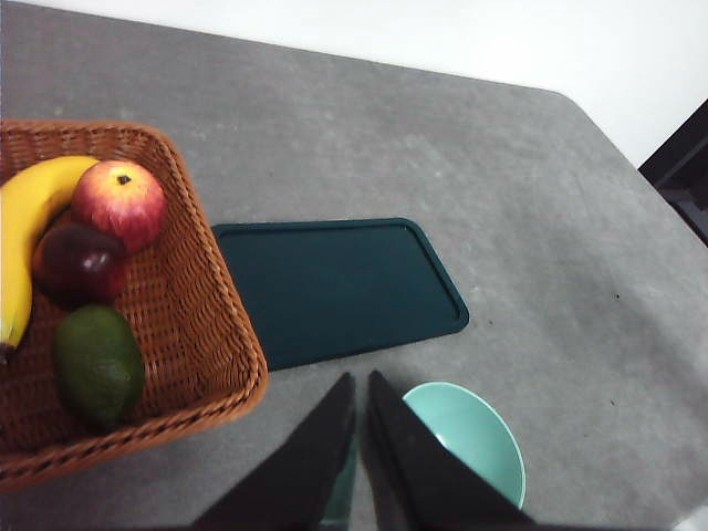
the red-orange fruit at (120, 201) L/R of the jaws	left
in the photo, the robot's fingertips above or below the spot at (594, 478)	above
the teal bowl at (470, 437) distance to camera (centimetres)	44.6
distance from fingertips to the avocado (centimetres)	26.6
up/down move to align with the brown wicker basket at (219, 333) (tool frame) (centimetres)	11.3 down
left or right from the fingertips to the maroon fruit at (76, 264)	left
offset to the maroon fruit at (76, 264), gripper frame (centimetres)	20.2 left, then 5.3 down, then 22.9 forward
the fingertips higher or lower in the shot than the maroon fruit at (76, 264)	lower
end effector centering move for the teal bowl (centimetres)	9.5 right, then 22.8 down
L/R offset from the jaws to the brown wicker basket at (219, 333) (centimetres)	11.1 left
